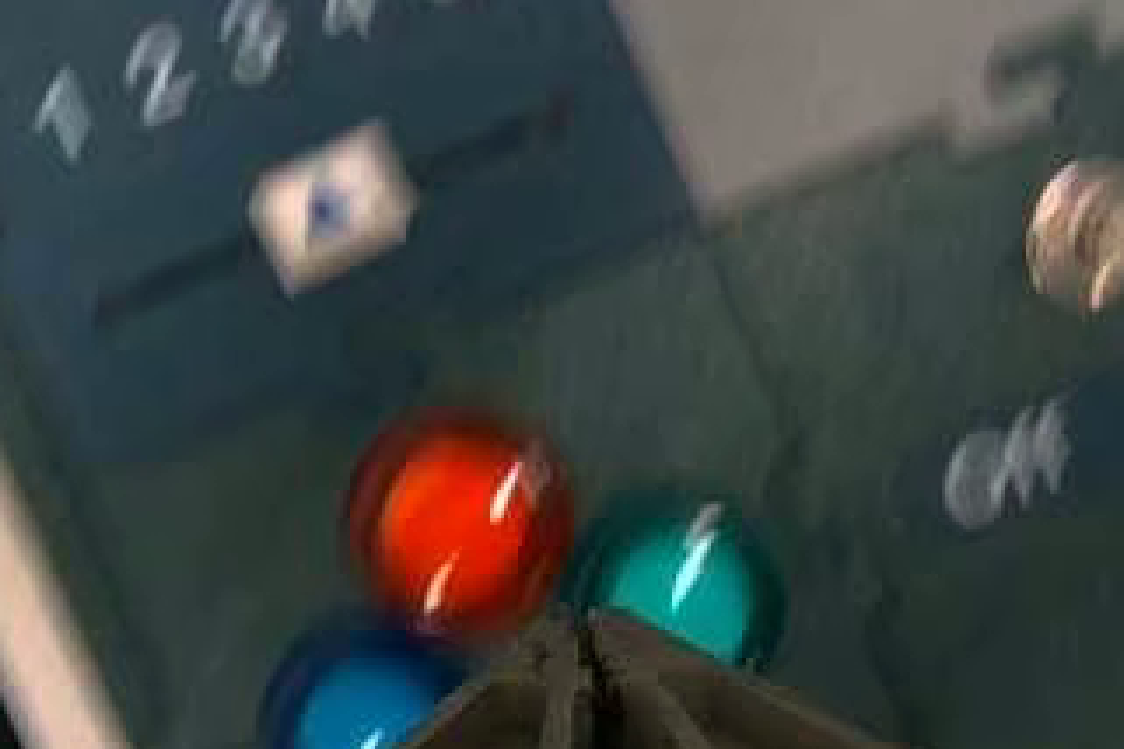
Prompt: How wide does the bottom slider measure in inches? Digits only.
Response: 0.9

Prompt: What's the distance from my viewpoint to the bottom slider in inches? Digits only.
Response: 8.4

